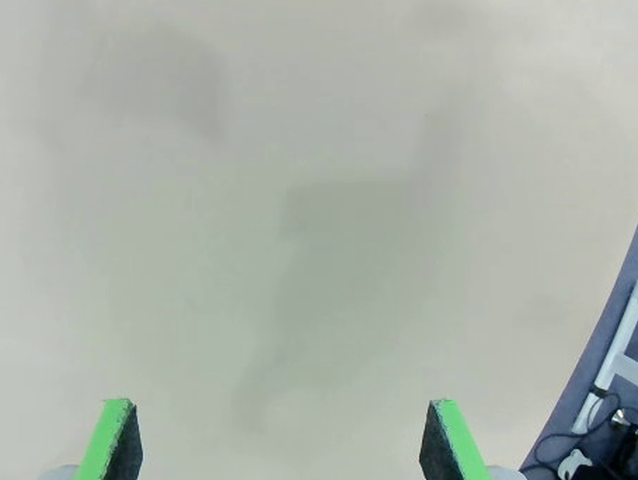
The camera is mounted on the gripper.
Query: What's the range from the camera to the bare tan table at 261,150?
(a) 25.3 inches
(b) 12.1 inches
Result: b
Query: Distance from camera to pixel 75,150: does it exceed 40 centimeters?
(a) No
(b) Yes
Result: a
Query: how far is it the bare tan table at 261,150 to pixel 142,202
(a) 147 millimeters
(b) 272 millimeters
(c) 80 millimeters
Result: c
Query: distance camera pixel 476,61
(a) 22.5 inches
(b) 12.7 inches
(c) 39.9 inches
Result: b
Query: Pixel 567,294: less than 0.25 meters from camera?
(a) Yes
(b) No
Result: b
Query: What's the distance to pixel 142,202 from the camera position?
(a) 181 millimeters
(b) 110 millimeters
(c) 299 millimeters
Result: c
